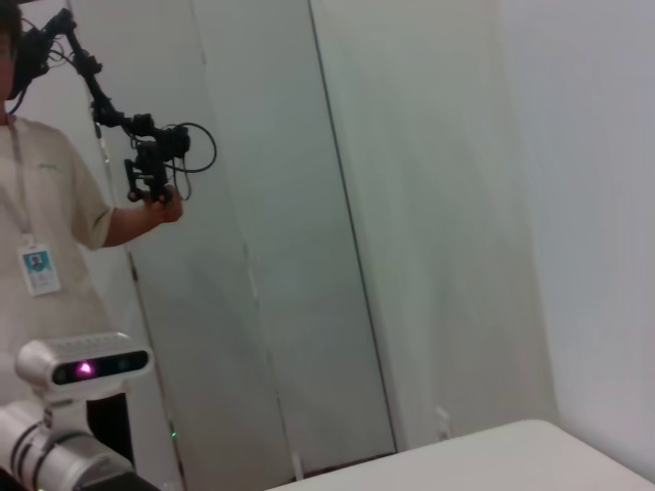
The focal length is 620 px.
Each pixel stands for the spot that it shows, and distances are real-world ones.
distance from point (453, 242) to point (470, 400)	0.4 metres
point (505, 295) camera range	1.2 metres
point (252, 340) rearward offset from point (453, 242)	0.7 metres
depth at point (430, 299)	1.5 metres
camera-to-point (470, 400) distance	1.4 metres
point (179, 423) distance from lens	2.0 metres
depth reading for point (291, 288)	2.0 metres
